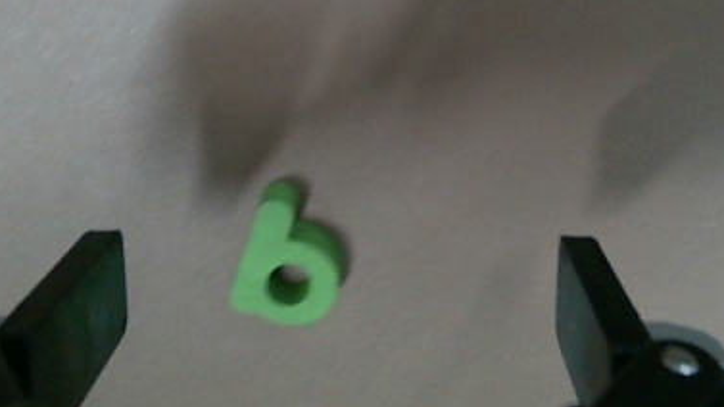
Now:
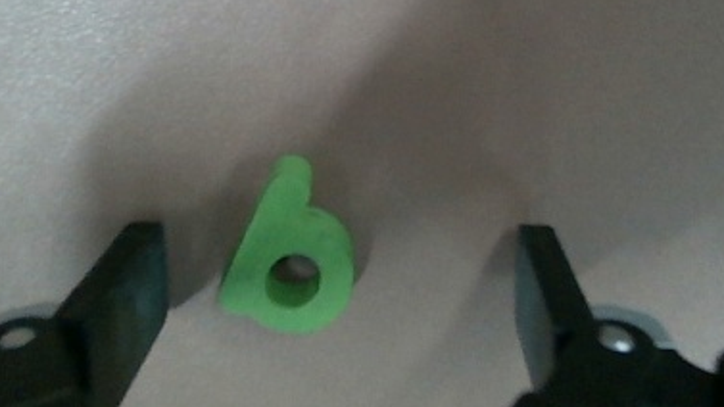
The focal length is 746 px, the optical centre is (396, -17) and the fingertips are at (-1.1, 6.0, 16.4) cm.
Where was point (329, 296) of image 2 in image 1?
[320, 296]
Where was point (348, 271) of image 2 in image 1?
[335, 276]
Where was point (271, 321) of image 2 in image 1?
[272, 316]
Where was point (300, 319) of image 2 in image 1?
[297, 314]
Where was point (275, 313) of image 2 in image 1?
[274, 310]
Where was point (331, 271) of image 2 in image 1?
[320, 276]
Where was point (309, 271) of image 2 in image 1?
[301, 276]
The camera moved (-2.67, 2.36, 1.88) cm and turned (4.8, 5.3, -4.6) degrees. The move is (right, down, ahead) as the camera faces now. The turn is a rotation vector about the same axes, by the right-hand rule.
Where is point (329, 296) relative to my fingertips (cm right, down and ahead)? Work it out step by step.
Match in image 1: (320, 296)
Lens distortion: small
Without the rotation = (320, 296) rotated by (-4.8, -5.3, 4.6) degrees = (216, 368)
Disparity in x = 216 − 329 = -113 px
Pixels from centre = 216 − 396 = -180 px
Depth = (focal length × move right − pixels from centre × move ahead) / disparity = (746 × (-2.67) − (-180) × 1.88) / (-113) = (-1991.82 − (-338.4)) / (-113) = -1653.42 / (-113) = 14.6 cm
Right of the camera = (x − centre x) × depth / focal length = (329 − 396) × 14.6 / 746 = -1.3 cm
Down from the camera = (y − centre y) × depth / focal length = (296 − (-17)) × 14.6 / 746 = 6.1 cm
From the fingertips = (right, down, depth) − fingertips = (-1.3, 6.1, 14.6) − (-1.1, 6.0, 16.4) = (-0.2, 0.1, -1.8) cm
Would the fingertips close on that exact spot? yes
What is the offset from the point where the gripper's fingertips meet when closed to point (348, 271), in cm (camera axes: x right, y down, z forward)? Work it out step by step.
Match in image 1: (335, 276)
Lens distortion: small
Without the rotation = (335, 276) rotated by (-4.8, -5.3, 4.6) degrees = (234, 346)
Disparity in x = 234 − 348 = -114 px
Pixels from centre = 234 − 396 = -162 px
Depth = (focal length × move right − pixels from centre × move ahead) / disparity = (746 × (-2.67) − (-162) × 1.88) / (-114) = (-1991.82 − (-304.56)) / (-114) = -1687.26 / (-114) = 14.8 cm
Right of the camera = (x − centre x) × depth / focal length = (348 − 396) × 14.8 / 746 = -1.0 cm
Down from the camera = (y − centre y) × depth / focal length = (271 − (-17)) × 14.8 / 746 = 5.7 cm
From the fingertips = (right, down, depth) − fingertips = (-1.0, 5.7, 14.8) − (-1.1, 6.0, 16.4) = (0.1, -0.3, -1.6) cm
Would the fingertips close on that exact spot? yes
